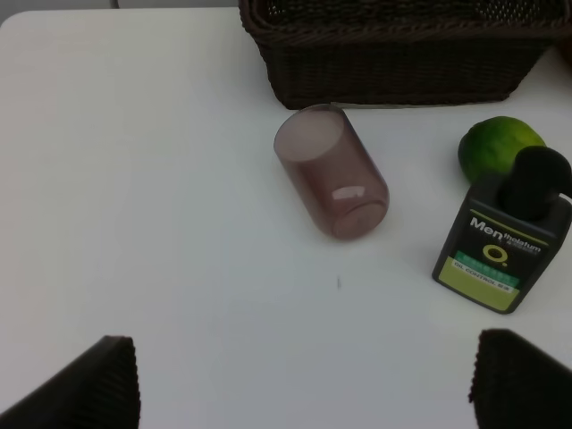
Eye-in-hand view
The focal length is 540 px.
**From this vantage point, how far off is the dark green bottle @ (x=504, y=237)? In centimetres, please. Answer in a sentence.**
The dark green bottle @ (x=504, y=237) appears at a camera distance of 33.9 cm.

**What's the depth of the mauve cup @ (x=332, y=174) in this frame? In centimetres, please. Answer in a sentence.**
The camera sees the mauve cup @ (x=332, y=174) at a depth of 40.8 cm.

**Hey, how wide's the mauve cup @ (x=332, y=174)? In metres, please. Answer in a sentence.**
The real-world width of the mauve cup @ (x=332, y=174) is close to 0.061 m.

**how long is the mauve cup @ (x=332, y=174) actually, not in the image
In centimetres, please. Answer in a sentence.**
Along its longest axis, the mauve cup @ (x=332, y=174) measures 11.3 cm.

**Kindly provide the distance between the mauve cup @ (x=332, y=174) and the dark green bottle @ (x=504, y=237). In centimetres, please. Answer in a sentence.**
From the mauve cup @ (x=332, y=174) to the dark green bottle @ (x=504, y=237) it is 13.1 cm.

